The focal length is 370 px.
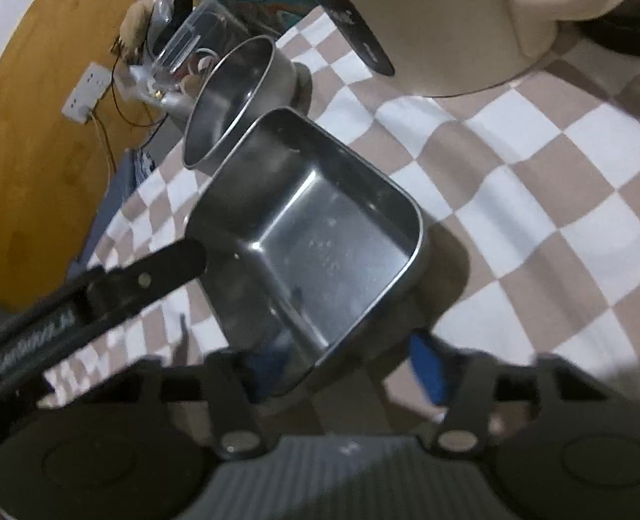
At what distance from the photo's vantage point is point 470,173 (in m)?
0.15

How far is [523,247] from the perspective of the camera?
0.13 m

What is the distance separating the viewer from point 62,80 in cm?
73.3

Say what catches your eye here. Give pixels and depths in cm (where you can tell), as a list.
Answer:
- bowl (241, 99)
- tray (320, 232): 19.7 cm

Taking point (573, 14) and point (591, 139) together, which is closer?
point (573, 14)

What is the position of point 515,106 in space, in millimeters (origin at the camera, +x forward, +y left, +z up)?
(150, -95, 75)

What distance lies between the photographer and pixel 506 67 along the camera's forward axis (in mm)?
146

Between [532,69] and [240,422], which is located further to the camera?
[532,69]

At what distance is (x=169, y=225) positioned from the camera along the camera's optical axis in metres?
0.32

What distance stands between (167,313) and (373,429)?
20.2 centimetres

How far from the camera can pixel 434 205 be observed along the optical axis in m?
0.17

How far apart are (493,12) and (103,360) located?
443 millimetres

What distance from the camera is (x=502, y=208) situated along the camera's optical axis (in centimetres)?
14.1

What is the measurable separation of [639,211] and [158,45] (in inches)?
33.29

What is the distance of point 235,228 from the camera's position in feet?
0.70

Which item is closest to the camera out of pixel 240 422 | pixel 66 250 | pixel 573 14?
pixel 240 422

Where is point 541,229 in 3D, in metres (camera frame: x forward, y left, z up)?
(0.129, -0.090, 0.012)

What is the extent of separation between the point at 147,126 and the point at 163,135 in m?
0.16
